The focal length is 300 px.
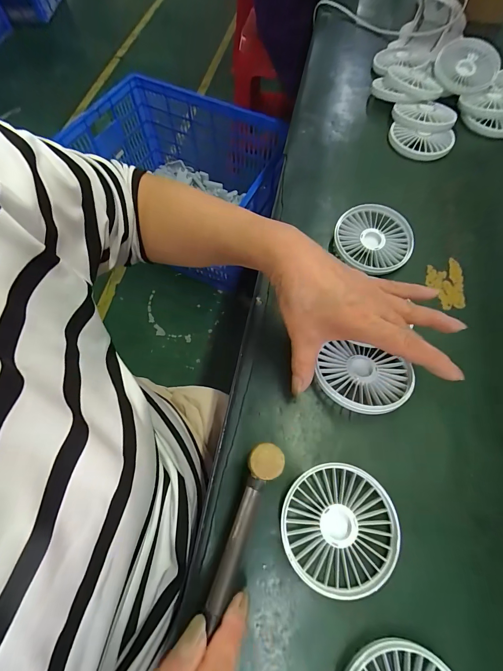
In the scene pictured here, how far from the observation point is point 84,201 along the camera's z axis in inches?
8.85

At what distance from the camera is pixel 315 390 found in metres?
0.294

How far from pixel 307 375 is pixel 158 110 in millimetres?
1255

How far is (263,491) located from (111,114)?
132.4 centimetres

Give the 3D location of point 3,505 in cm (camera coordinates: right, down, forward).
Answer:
(-11.2, 7.7, 13.6)

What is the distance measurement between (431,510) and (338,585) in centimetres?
9.5

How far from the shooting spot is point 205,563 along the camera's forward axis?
9.22 inches

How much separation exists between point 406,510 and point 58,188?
355mm

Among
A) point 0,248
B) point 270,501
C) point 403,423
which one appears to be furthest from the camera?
point 403,423

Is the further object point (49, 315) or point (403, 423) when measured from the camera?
point (403, 423)

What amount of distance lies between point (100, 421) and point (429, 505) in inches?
10.35

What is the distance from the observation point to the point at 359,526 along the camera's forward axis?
0.775 ft

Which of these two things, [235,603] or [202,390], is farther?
[202,390]

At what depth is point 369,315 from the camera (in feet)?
0.728

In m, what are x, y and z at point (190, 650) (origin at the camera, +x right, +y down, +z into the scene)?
(-0.036, 0.185, 0.177)

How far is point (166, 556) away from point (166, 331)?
914 mm

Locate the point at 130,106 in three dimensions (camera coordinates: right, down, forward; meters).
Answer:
(-0.441, -0.837, 1.100)

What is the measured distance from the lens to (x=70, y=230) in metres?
0.218

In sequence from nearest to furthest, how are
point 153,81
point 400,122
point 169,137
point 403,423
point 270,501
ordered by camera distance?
point 270,501
point 403,423
point 400,122
point 153,81
point 169,137

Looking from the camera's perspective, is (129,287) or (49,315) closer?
(49,315)

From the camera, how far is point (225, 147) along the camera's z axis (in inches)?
47.29

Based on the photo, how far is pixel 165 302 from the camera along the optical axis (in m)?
1.151

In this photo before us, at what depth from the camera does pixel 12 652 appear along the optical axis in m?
0.135
